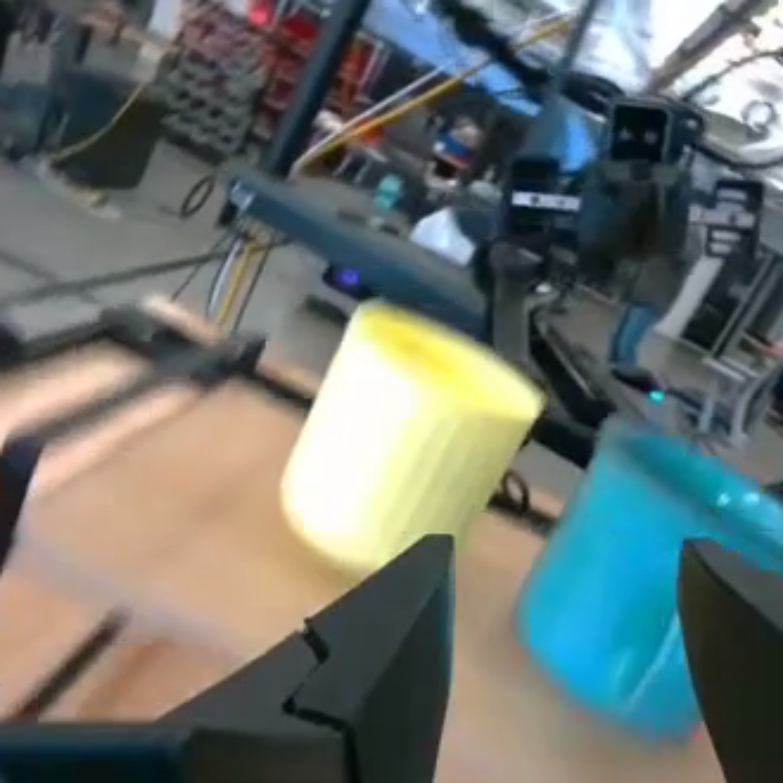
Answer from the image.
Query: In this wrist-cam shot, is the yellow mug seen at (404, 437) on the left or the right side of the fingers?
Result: Left.
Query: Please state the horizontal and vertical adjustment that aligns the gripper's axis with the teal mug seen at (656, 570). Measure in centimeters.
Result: Right by 5.9 centimeters, down by 12.1 centimeters.
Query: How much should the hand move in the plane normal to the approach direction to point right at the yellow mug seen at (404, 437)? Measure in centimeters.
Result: Left by 5.2 centimeters, down by 5.9 centimeters.
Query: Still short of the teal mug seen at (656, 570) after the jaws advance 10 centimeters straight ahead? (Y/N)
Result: Y.
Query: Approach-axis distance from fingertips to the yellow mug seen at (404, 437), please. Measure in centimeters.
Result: 21.4 centimeters.
